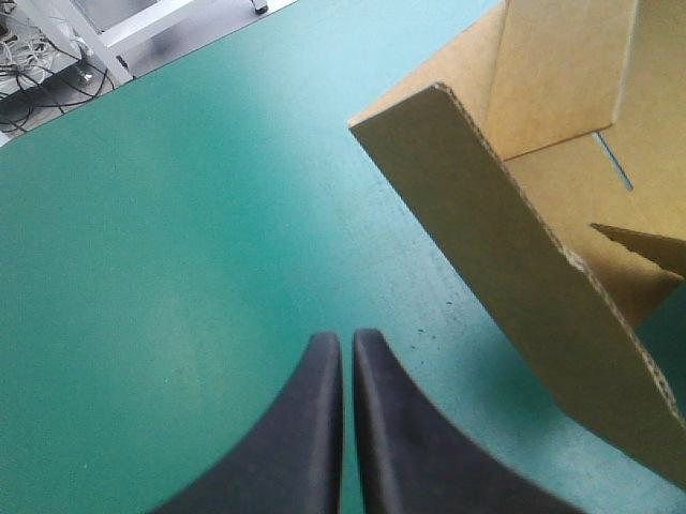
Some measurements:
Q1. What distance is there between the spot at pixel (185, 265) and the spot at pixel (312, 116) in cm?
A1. 19.1

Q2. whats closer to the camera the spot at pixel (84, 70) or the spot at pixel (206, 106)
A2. spot at pixel (206, 106)

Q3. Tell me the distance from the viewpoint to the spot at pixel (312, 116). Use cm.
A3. 53.3

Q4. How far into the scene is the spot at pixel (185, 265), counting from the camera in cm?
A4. 48.7

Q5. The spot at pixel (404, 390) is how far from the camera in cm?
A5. 8.9

